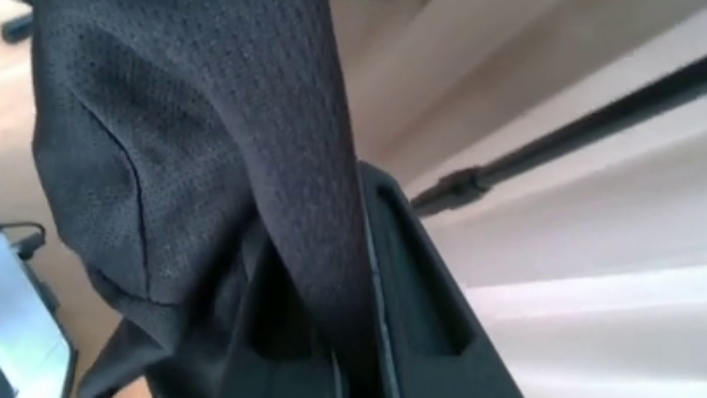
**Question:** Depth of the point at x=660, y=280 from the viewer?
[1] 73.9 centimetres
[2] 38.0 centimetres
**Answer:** 1

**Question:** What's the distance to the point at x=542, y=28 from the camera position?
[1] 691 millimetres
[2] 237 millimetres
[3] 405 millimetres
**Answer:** 1

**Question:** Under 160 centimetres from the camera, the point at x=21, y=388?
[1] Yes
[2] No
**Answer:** 1

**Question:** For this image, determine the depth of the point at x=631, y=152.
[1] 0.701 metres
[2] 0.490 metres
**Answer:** 1

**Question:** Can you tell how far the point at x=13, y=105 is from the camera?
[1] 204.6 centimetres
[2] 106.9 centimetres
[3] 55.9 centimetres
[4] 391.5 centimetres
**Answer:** 2

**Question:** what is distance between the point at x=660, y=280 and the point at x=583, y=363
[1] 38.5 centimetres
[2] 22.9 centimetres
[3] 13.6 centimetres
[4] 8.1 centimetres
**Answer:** 2

